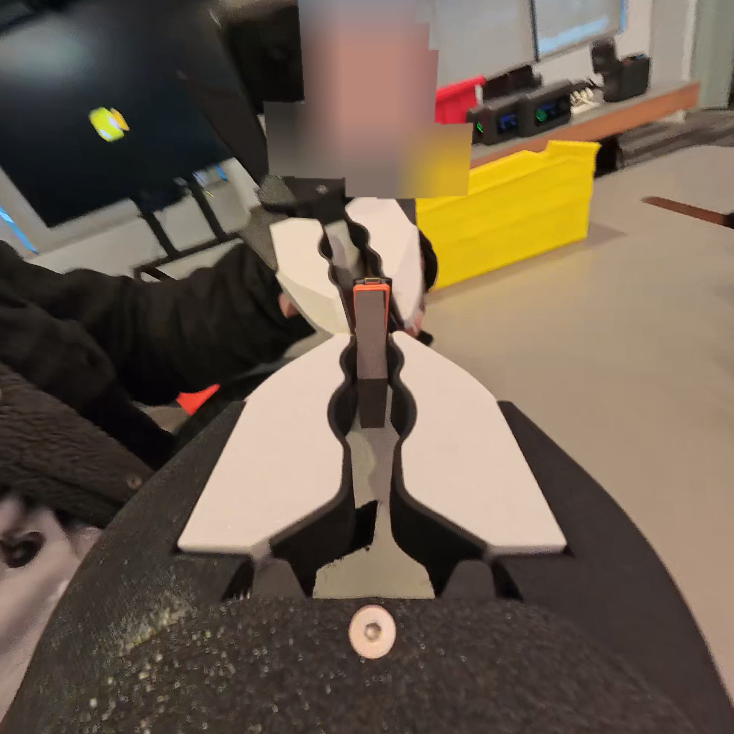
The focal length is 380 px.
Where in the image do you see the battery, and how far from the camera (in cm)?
(371, 365), 13.0 cm

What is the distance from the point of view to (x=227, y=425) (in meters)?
0.088

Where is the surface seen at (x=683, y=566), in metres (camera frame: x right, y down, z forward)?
(0.142, 0.089, 0.170)

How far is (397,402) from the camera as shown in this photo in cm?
10.1

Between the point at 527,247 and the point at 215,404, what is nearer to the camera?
the point at 215,404

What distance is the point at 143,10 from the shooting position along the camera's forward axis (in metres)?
2.067

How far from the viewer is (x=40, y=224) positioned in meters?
3.387

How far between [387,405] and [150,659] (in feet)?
0.880

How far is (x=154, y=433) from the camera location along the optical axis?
0.361 m

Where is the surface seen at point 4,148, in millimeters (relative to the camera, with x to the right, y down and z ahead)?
(-2229, -1350, 2398)

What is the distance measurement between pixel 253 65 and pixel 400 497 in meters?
0.215

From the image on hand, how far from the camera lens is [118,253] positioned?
3518 mm

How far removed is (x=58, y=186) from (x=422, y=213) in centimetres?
310.6

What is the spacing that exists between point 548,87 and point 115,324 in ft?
2.254

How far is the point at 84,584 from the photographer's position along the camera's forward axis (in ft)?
0.194

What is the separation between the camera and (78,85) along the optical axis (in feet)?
7.346

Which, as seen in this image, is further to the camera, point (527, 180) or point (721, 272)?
point (527, 180)

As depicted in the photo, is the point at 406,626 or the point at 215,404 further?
the point at 215,404
